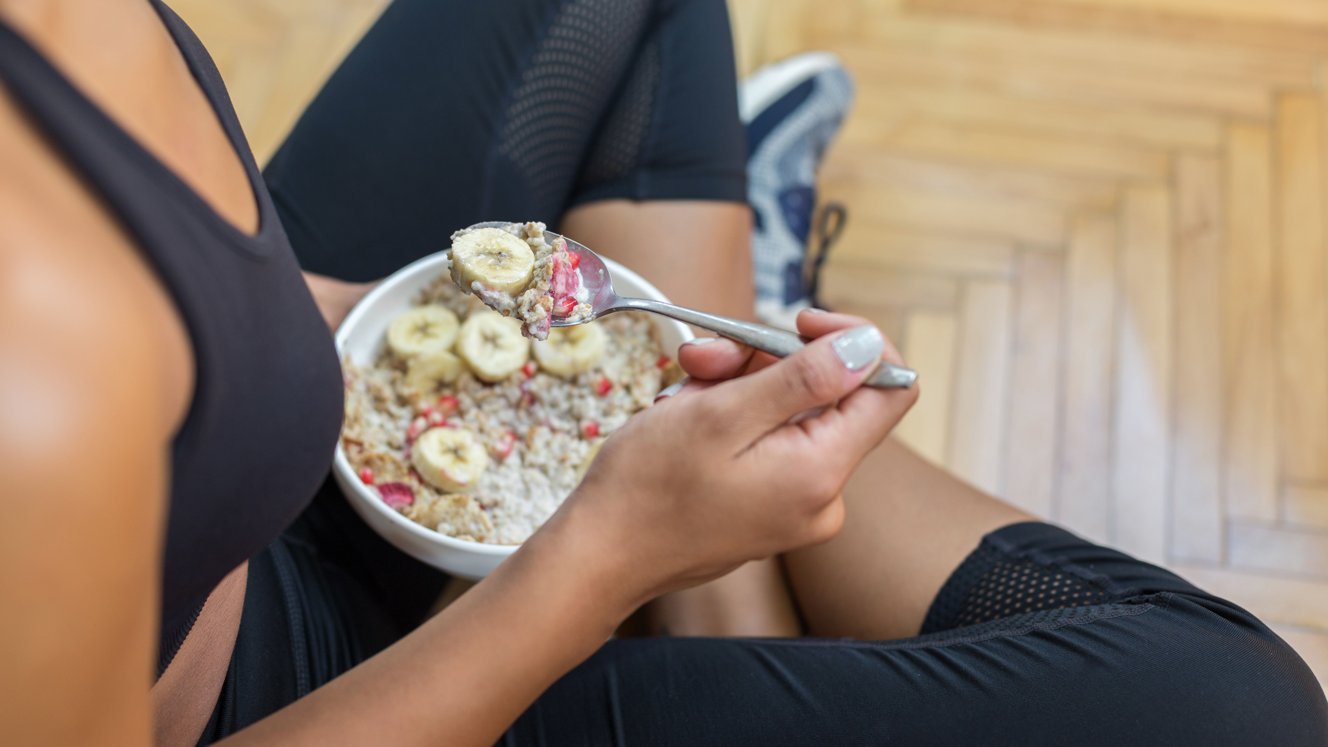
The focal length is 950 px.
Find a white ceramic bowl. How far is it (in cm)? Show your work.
Pixel: (364, 353)
Opposite edges: (380, 534), (606, 260)
Size in pixels = √((606 - 380)² + (534 - 260)²) = 355 px
Real size ≈ 15.5 cm
Distance from the camera = focal length × real size / size in pixels = 950 × 15.5 / 355 = 41.5 cm
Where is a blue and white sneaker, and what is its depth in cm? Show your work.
Pixel: (789, 169)
Opposite edges: (773, 325), (800, 55)
Size in pixels = √((800 - 773)² + (325 - 55)²) = 271 px
Real size ≈ 20.8 cm
Distance from the camera = focal length × real size / size in pixels = 950 × 20.8 / 271 = 72.9 cm
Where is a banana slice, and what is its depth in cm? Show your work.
Pixel: (491, 261)
Opposite edges: (452, 254), (533, 268)
Size in pixels = √((533 - 452)² + (268 - 254)²) = 82 px
Real size ≈ 3.1 cm
Distance from the camera = focal length × real size / size in pixels = 950 × 3.1 / 82 = 35.9 cm
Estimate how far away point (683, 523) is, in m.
0.32
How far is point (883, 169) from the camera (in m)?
0.79
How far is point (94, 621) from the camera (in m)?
0.21
